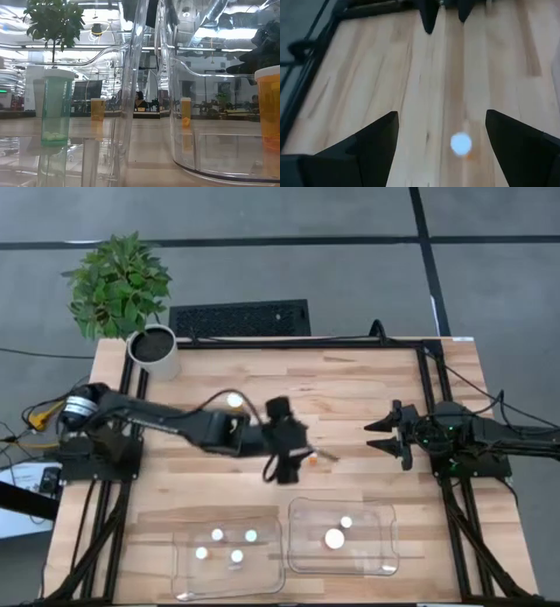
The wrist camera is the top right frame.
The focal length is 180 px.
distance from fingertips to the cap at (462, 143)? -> roughly 134 millimeters
